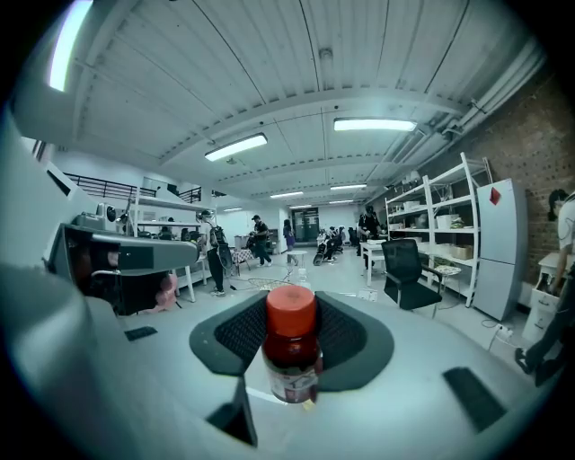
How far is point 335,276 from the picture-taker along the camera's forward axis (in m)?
3.12

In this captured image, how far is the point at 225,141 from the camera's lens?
2217 mm

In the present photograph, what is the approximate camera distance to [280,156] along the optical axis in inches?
119.77

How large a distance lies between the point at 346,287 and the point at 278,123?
323.8 cm

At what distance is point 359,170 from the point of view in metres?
3.74

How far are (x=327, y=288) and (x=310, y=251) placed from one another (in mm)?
3711

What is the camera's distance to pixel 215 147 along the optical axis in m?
2.33

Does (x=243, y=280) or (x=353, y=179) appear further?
(x=353, y=179)

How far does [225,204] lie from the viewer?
19.241 ft

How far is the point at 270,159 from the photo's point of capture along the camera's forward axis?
3.14 meters

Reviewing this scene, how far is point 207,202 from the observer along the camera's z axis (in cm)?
382.6

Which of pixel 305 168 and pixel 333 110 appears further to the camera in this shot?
pixel 305 168

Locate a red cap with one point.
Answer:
(291, 310)

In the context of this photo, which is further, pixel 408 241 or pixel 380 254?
pixel 380 254

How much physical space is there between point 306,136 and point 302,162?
1043 mm

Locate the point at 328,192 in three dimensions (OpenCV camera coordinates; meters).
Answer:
(1.515, -1.366, 5.340)

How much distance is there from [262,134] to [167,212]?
23.359 ft

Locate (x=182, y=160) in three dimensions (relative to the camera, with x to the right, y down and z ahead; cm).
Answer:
(-255.9, -155.5, 251.4)
